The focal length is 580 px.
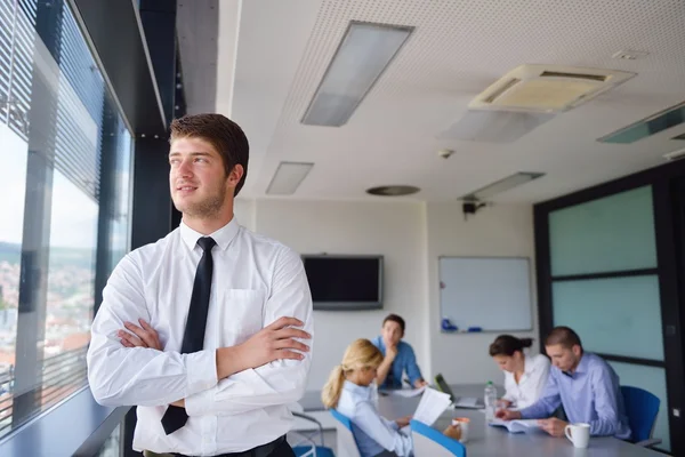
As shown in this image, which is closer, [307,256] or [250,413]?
[250,413]

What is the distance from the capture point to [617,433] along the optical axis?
3629 mm

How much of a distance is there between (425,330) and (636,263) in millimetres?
2591

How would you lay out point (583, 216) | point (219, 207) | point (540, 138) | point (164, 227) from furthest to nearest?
point (583, 216) → point (540, 138) → point (164, 227) → point (219, 207)

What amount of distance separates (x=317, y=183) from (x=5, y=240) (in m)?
5.17

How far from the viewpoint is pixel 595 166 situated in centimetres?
569

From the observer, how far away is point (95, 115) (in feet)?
7.56

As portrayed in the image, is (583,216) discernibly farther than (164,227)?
Yes

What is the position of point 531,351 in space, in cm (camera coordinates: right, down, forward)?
(245, 159, 753)

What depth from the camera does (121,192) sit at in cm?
274

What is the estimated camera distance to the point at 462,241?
7.59m

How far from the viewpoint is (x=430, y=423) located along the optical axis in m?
3.40

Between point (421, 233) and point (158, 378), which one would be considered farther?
point (421, 233)

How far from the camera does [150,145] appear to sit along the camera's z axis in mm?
2670

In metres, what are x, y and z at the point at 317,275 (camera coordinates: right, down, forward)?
(-0.30, 0.58, 7.14)

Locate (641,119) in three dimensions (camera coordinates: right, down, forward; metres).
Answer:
(2.14, -0.78, 4.17)

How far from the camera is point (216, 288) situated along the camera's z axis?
1539 mm

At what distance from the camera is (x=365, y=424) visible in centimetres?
335

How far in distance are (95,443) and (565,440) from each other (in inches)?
105

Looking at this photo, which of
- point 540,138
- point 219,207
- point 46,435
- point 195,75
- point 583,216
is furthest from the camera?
point 583,216

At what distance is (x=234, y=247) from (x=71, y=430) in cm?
60

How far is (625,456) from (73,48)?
3038 mm

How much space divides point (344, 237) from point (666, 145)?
377 centimetres
